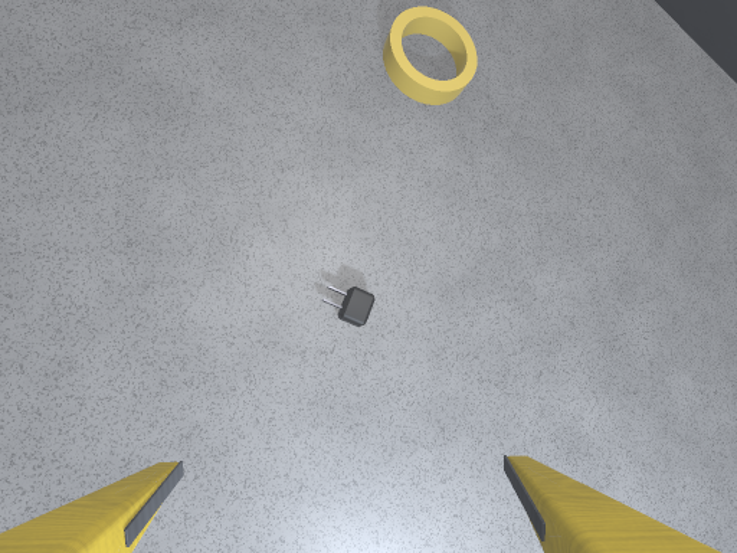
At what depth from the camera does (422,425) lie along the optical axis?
0.368 metres

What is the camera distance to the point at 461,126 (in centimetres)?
44.6

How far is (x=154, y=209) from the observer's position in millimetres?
339

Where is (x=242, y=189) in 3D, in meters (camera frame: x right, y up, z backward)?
(-0.114, 0.079, -0.363)

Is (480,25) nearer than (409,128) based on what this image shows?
No

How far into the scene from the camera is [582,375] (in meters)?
0.428

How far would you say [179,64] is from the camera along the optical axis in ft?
1.211

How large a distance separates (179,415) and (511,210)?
378 millimetres

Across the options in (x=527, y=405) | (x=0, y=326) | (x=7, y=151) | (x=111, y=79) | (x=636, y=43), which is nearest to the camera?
(x=0, y=326)

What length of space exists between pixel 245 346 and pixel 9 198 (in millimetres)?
213

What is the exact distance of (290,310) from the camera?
0.354 meters

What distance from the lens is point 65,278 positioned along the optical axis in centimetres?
31.1

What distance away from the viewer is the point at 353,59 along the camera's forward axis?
423 mm

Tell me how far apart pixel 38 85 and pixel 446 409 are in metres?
0.449

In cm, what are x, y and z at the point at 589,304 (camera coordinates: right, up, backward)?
(24.6, -3.1, -44.8)

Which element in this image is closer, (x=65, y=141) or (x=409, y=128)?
(x=65, y=141)

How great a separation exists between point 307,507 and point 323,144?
32.4 cm
